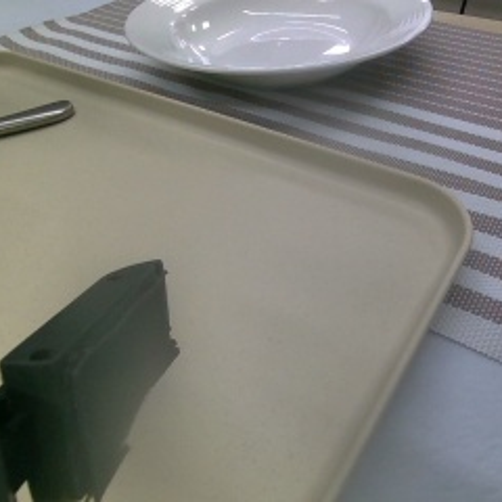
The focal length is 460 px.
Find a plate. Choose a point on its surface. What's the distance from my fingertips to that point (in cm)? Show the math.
Where the fingertips would meet: pixel (355, 277), depth: about 11.2 cm
Plate: pixel (277, 32), depth: about 35.8 cm
Ahead = object depth - fingertip depth = 35.8 - 11.2 = 24.6 cm
Right of the fingertips: about -4.2 cm
Down from the fingertips: about -17.9 cm
Distance = sqrt(ahead^2 + right^2 + down^2) = sqrt(24.6^2 + (-4.2)^2 + (-17.9)^2) = 30.7 cm
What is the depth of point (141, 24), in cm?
31.0
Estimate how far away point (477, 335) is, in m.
0.164
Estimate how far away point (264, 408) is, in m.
0.145
